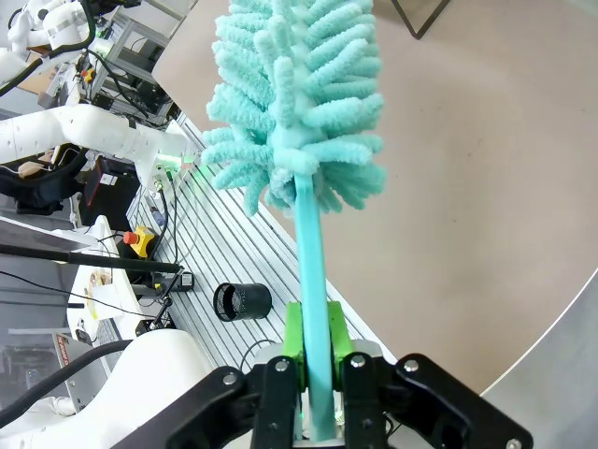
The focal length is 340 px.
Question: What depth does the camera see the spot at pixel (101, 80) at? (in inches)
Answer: The depth is 70.4 inches.

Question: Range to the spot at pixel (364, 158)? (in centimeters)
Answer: 13.9 centimeters or so.

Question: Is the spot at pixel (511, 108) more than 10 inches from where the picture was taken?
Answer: Yes.

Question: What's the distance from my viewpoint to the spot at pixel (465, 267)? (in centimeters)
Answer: 38.1 centimeters, roughly.

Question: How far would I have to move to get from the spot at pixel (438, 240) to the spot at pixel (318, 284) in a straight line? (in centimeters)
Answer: About 32.1 centimeters.

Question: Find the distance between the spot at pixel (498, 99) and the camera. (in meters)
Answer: 0.372 meters, roughly.

